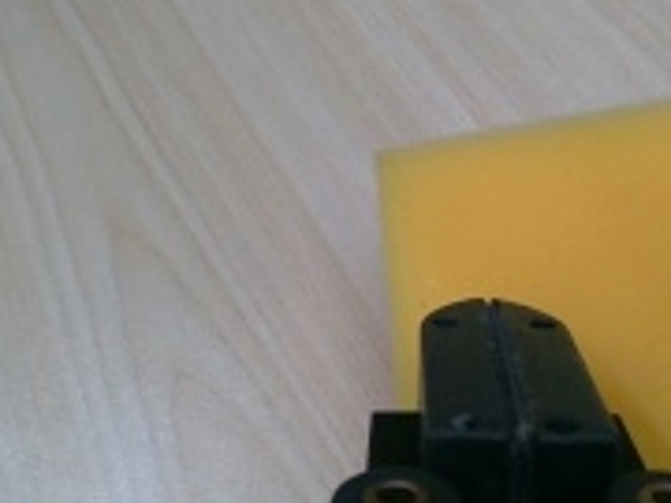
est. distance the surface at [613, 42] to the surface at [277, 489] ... 122 mm
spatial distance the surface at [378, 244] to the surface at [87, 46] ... 103 mm
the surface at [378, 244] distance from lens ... 168 mm
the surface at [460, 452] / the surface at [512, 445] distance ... 5 mm
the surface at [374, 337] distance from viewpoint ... 157 mm
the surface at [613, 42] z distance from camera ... 181 mm
